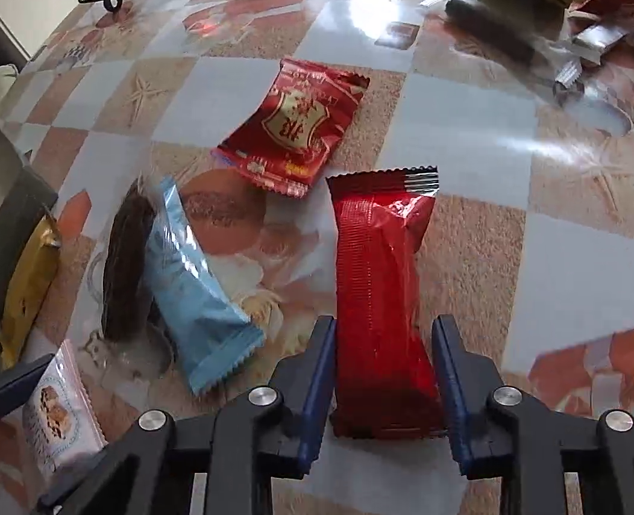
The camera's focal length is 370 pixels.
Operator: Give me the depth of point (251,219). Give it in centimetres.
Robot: 15.6 cm.
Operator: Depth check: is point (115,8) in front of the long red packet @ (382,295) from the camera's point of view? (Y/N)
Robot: N.
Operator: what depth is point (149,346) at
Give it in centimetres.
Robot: 14.9 cm.
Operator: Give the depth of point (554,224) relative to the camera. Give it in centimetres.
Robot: 12.5 cm.
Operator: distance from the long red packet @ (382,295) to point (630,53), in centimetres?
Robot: 21.8 cm.
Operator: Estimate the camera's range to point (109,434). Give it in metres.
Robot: 0.141 m.
